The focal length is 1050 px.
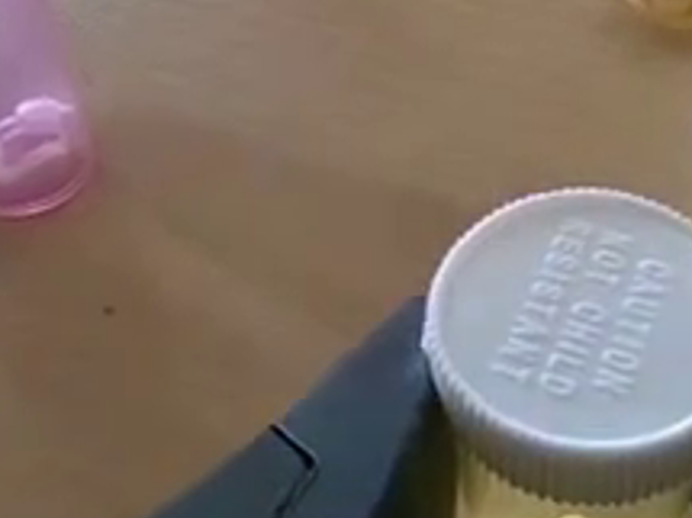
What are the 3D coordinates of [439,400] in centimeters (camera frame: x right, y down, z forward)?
(0.7, 1.1, 8.2)

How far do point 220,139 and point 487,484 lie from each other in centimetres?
10.7

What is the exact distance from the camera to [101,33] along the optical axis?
0.640 feet

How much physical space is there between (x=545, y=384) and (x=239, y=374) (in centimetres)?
8.2

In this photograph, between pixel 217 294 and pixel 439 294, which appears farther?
pixel 217 294

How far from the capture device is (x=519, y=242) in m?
0.086

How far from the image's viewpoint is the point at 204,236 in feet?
0.551

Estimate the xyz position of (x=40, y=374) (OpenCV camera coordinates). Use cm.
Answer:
(-4.2, 1.6, 15.5)

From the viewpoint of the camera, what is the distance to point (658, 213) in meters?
0.086

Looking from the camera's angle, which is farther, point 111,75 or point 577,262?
point 111,75

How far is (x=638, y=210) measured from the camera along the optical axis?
86 millimetres

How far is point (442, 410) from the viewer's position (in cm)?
8.4

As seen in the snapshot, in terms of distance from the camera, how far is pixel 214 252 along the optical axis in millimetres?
166

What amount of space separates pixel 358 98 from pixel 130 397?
0.065 meters

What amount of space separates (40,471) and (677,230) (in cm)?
9.6

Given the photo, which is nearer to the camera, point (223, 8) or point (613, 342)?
point (613, 342)

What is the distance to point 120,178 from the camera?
176 mm

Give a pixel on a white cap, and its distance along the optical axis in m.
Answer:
(580, 445), 0.075 m
